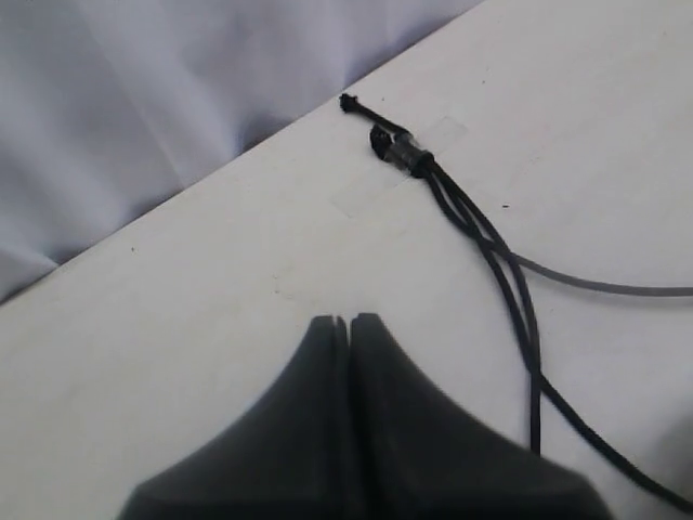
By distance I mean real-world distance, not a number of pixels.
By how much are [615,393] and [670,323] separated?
0.225 ft

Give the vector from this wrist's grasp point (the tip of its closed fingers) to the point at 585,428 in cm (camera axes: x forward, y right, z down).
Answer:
(23.0, 15.5, 9.3)

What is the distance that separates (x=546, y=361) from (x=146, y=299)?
12.75 inches

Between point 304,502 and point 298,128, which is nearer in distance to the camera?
point 304,502

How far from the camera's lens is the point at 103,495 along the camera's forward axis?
377 mm

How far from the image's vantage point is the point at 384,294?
428 mm

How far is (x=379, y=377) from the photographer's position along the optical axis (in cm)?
8.7

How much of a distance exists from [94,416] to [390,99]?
389mm

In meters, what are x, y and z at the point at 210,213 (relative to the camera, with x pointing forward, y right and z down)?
(0.499, -0.125, -0.020)

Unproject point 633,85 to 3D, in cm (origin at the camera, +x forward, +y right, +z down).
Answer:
(50.5, 27.1, -14.1)

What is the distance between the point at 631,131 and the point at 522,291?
0.191 metres

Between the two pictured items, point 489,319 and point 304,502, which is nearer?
point 304,502

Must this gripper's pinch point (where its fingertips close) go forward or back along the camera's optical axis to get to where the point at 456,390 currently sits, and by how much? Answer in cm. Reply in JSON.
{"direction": "forward", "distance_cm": 25.9}

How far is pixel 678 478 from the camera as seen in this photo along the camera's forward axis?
0.330 metres

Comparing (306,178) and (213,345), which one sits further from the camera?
(306,178)

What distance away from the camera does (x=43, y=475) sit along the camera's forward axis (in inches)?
15.38

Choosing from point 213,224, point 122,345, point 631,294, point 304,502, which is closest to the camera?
point 304,502

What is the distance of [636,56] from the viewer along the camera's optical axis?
524mm

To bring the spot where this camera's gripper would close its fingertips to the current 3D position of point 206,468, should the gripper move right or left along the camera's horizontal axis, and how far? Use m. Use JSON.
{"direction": "left", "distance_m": 0.017}

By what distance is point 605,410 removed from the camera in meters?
0.357

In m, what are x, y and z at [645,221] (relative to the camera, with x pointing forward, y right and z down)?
(0.427, 0.239, -0.011)

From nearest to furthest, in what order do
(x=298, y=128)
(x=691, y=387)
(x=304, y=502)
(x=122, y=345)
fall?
(x=304, y=502) → (x=691, y=387) → (x=122, y=345) → (x=298, y=128)

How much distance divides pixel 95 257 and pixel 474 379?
348mm

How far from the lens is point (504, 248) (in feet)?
1.417

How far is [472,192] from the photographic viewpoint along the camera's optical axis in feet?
1.534

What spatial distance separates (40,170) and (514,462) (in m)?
0.451

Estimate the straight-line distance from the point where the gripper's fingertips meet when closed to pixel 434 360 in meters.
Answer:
0.287
